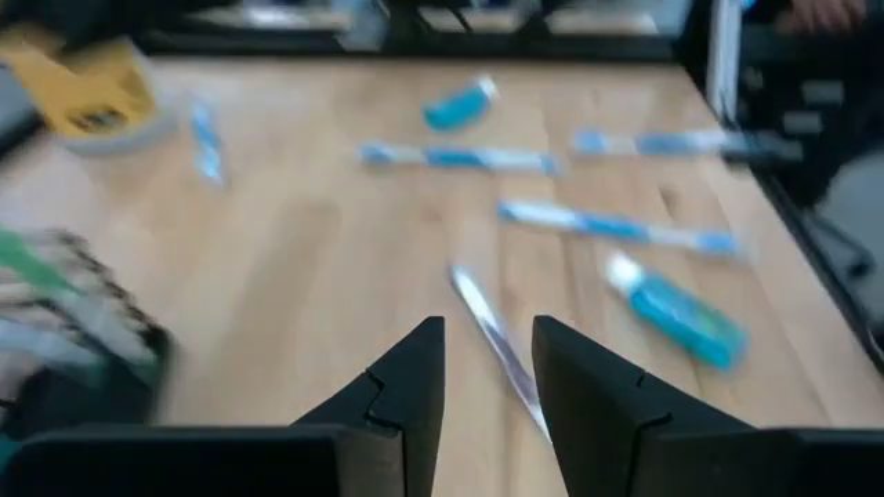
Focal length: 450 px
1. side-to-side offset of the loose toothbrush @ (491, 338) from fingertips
1.8 centimeters right
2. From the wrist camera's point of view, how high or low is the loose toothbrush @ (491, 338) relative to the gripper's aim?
9.4 centimeters down
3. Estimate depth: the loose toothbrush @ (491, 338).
approximately 28.6 centimeters
